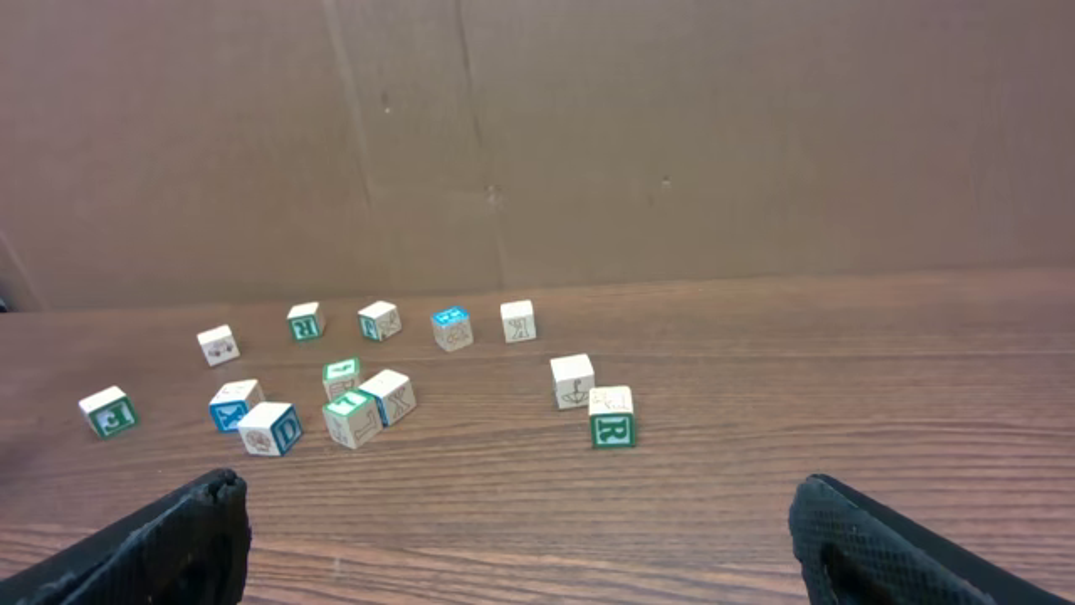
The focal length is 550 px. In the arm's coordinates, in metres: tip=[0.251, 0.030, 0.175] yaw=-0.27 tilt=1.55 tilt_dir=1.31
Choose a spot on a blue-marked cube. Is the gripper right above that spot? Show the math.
Blue-marked cube: at (237, 395)
Where the gripper would land: below the picture
Offset right in the picture ≈ -0.274 m
Offset up in the picture ≈ 0.304 m
Picture right, in the arm's axes = (cos(yaw), sin(yaw)) = (cos(-0.27), sin(-0.27)) = (0.964, -0.267)
Picture up, in the arm's axes = (-sin(yaw), cos(yaw)) = (0.267, 0.964)
Move = offset right · picture right + offset up · picture up = -0.274 · (0.964, -0.267) + 0.304 · (0.267, 0.964) = (-0.183, 0.366) m
Target = tip + move = (0.251, 0.030) + (-0.183, 0.366) = (0.068, 0.396) m
Length of the move = √((-0.183)² + 0.366²) = 0.409 m
Lined up (within 0.02 m)? 0.409 ≥ 0.02, so no
